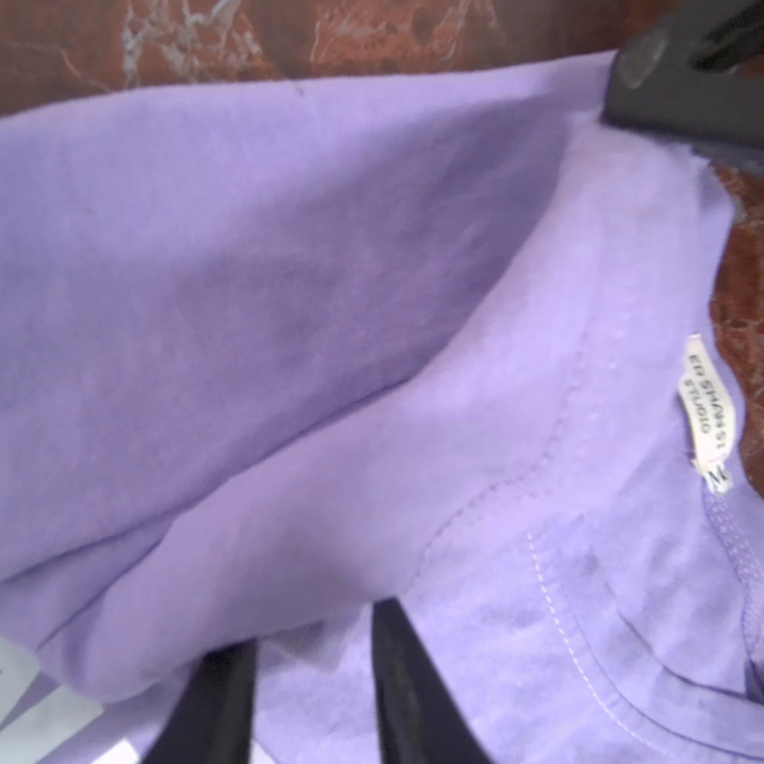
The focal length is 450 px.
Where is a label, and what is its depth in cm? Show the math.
Pixel: (702, 391)
Edges: (688, 417), (735, 408)
Apparent size = sqrt((735 - 688)^2 + (417 - 408)^2) = 48 px
Actual size ≈ 1.6 cm
Depth = focal length * actual size / apparent size = 450 * 1.6 / 48 = 15.0 cm
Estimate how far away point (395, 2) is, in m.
0.123
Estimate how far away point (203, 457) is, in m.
0.098
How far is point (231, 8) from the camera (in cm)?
11.1
